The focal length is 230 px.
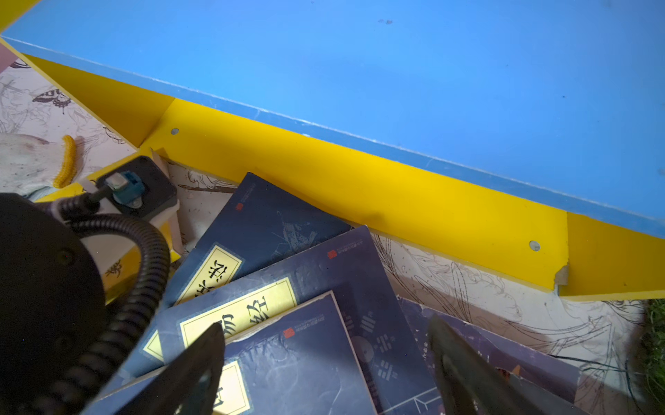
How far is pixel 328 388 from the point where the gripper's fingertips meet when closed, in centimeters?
9.5

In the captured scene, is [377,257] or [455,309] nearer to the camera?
[377,257]

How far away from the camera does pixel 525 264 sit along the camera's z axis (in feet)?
0.746

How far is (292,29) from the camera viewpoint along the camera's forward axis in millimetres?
163

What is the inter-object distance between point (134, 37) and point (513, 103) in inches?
10.01

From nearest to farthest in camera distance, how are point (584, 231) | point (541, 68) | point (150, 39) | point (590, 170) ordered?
point (590, 170)
point (541, 68)
point (150, 39)
point (584, 231)

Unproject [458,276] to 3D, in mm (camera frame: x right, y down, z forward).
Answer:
(134, 69, 236)

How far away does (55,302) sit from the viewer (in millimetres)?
76

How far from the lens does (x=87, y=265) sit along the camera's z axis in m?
0.091

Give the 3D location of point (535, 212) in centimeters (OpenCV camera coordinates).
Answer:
(22.0, 0.9, 24.5)

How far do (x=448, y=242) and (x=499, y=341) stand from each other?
0.086 m

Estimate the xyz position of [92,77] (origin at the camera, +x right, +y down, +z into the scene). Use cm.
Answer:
(-23.8, -11.9, 23.7)

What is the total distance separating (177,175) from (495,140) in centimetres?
32.4

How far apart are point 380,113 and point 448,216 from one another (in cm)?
16.6

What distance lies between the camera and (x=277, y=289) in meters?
0.196

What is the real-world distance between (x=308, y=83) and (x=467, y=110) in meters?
0.093

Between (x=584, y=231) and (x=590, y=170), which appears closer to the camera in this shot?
(x=590, y=170)

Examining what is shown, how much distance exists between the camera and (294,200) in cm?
24.1

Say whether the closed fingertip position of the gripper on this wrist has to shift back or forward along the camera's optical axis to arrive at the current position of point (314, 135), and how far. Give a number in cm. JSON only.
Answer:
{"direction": "forward", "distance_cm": 4.4}

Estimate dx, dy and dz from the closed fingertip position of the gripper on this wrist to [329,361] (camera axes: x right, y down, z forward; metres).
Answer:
(0.001, 0.053, 0.070)

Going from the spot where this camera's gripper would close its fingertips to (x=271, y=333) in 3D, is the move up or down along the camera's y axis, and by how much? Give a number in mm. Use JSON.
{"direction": "down", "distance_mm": 38}

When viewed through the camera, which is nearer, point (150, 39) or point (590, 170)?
point (590, 170)

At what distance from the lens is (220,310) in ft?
0.635

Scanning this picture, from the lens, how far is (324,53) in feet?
0.502

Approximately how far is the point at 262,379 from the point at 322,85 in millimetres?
188

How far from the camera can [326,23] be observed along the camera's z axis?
0.163m

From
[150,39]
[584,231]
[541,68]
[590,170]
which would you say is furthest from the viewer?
[584,231]
